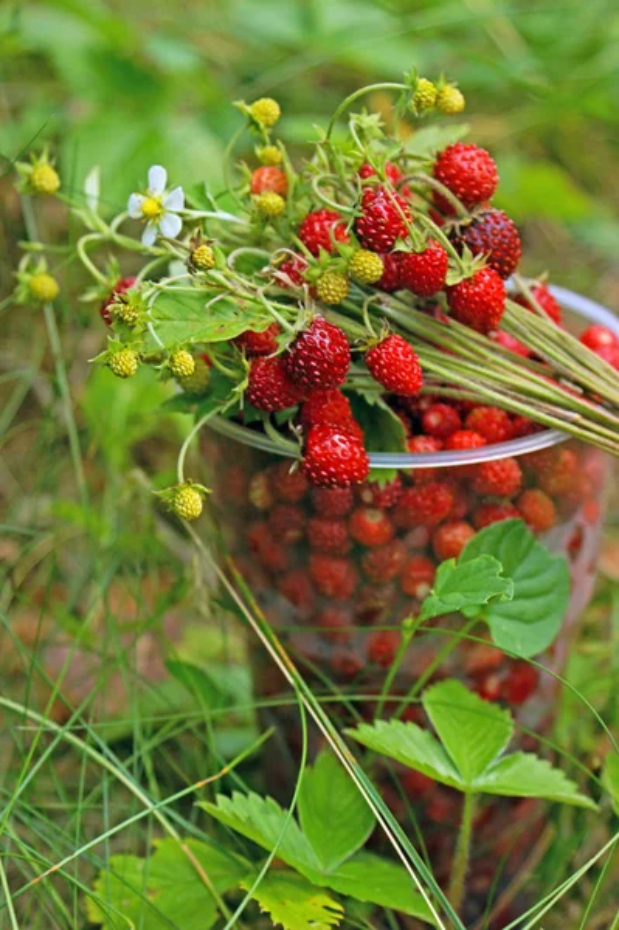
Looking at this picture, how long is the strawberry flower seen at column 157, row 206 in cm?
1.5 centimetres

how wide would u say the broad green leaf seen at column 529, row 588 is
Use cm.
1.9 centimetres

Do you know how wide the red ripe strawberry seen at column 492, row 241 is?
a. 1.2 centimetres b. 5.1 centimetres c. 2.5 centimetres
a

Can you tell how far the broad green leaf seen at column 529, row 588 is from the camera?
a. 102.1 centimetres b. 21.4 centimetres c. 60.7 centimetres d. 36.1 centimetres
d

